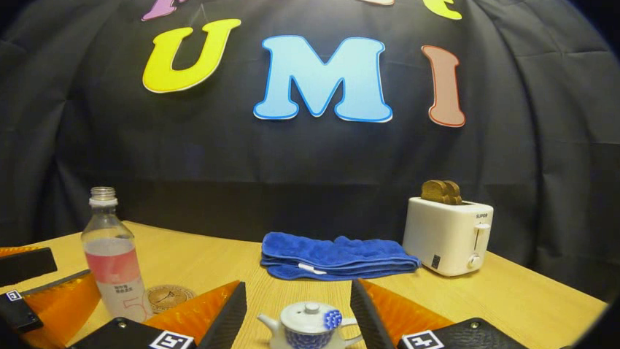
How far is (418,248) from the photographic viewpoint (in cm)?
48.3

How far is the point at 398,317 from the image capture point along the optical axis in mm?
89

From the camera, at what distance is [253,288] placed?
0.345 m

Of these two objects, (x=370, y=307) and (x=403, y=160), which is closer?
(x=370, y=307)

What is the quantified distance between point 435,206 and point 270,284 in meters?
0.379

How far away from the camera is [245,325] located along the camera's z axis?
0.776 feet

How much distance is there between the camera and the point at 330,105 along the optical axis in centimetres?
61.1

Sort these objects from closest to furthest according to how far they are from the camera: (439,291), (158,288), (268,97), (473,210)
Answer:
(158,288) < (439,291) < (473,210) < (268,97)

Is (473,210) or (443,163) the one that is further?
(443,163)

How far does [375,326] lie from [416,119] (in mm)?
664

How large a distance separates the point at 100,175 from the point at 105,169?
3.1cm

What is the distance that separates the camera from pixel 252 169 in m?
0.604

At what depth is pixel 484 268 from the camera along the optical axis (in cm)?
38.3

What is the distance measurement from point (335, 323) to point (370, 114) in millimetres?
573

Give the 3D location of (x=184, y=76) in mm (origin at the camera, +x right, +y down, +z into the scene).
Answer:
(-364, -332, 559)

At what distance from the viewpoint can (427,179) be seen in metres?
0.625

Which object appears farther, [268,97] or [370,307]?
[268,97]

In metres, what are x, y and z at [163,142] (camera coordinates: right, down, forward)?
(-0.435, -0.112, 0.596)

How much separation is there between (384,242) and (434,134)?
389 mm

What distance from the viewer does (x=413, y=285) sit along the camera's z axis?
0.361 m

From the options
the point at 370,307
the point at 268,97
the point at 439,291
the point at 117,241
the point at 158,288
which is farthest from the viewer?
the point at 268,97

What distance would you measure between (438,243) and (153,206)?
77.8 cm

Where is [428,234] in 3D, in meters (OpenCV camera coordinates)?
(0.263, 0.148, 0.454)
